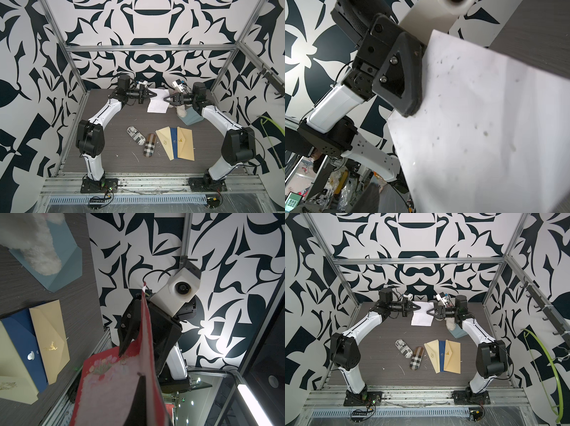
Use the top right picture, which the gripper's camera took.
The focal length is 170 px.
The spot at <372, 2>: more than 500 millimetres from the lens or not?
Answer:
no
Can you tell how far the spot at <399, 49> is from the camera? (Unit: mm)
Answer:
149 millimetres
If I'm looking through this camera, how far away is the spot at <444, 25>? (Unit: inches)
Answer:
6.4 inches
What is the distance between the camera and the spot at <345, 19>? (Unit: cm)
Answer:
21.8 centimetres
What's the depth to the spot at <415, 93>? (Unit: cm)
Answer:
11.5 centimetres
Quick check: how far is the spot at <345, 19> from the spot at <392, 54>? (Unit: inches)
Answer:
4.8 inches
